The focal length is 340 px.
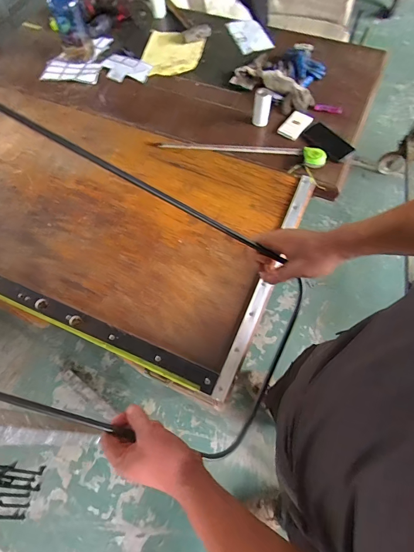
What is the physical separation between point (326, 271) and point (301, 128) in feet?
2.22

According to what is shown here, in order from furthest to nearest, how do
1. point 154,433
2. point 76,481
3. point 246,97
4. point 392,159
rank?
point 392,159, point 76,481, point 246,97, point 154,433

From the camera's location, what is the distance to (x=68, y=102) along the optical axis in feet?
3.83

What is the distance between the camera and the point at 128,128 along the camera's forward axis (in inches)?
41.75

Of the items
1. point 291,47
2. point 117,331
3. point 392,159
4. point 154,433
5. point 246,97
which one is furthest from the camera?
point 392,159

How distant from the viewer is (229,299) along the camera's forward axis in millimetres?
800

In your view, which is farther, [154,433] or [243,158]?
[243,158]

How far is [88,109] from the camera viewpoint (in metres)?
1.14

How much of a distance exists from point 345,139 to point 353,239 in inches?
25.72

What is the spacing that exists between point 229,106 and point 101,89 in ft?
1.67

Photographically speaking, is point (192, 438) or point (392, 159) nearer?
point (192, 438)

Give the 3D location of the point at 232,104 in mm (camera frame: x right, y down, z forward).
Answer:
(80, -540, 1054)

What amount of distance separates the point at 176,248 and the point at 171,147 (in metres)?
0.35

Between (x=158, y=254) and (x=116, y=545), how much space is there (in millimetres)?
1115

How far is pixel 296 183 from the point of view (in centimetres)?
93.9

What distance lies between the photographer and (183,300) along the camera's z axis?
0.81 meters

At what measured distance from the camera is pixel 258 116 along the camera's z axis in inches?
40.28

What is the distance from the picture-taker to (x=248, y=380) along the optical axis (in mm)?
1462

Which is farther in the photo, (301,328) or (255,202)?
(301,328)

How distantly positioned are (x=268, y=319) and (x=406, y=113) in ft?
5.38

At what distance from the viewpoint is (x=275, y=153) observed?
3.220ft

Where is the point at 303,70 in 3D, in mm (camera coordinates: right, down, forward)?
(320, -685, 1116)

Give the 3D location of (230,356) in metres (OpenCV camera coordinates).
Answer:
(0.051, 0.176, 0.734)
